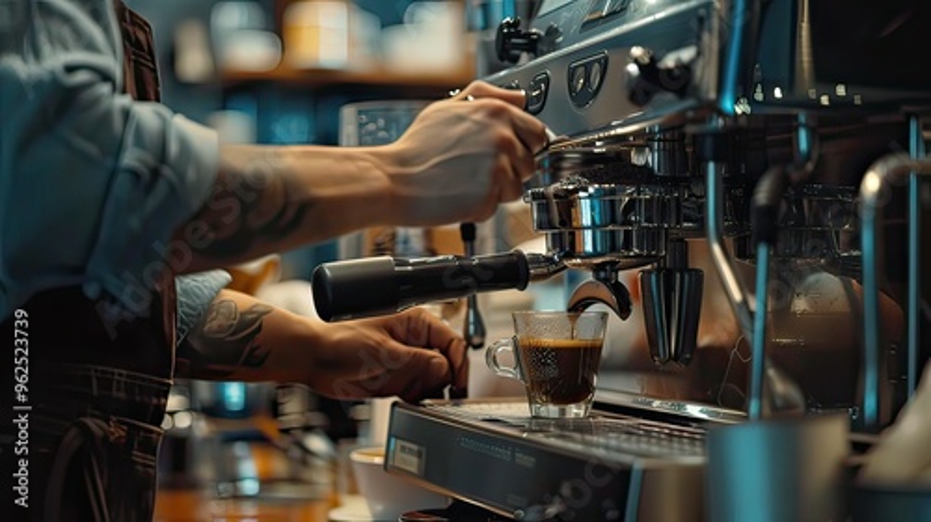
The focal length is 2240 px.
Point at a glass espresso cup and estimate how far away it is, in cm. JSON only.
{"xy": [553, 360], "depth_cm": 143.4}
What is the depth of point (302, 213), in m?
1.288
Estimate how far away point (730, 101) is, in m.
1.201
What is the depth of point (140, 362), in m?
1.439
